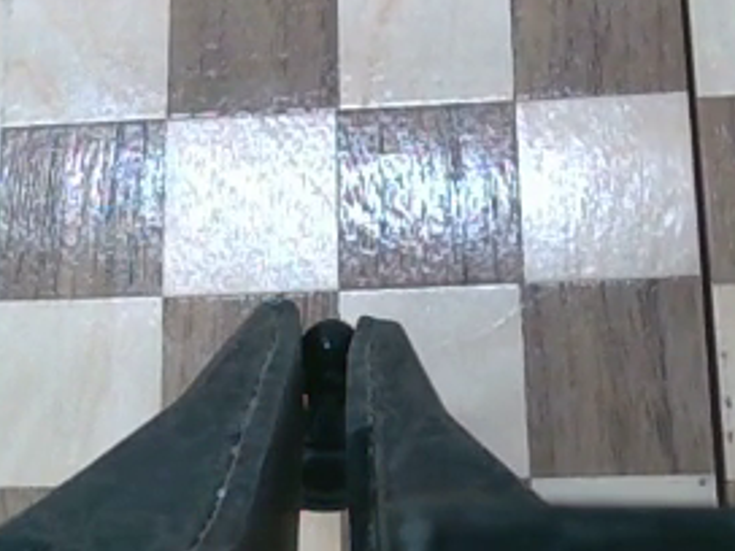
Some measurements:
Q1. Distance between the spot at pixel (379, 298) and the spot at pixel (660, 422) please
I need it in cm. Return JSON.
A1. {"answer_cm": 4.8}

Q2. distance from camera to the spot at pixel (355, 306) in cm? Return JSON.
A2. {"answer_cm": 19.0}

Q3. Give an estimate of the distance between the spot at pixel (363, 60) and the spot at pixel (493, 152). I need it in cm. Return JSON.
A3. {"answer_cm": 2.7}

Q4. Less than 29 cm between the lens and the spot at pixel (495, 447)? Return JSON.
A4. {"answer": true}

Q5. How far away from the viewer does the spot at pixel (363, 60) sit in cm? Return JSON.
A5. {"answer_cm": 19.6}

